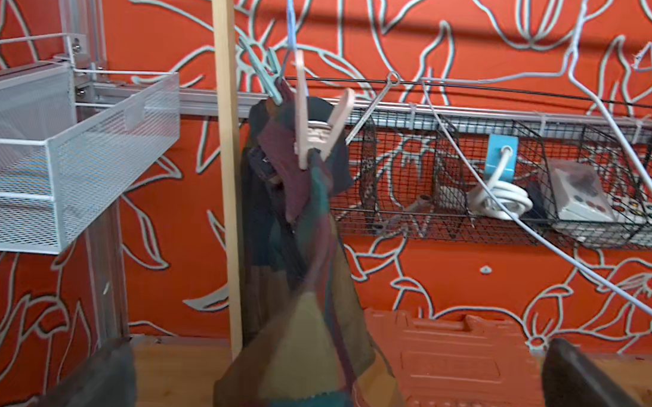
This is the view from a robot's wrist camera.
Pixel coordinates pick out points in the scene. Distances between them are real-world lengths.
Euclidean distance the point at (408, 383) to the point at (599, 9): 56 cm
which nearer the point at (358, 369) or the point at (92, 2): The point at (358, 369)
depth of the point at (466, 334): 68 cm
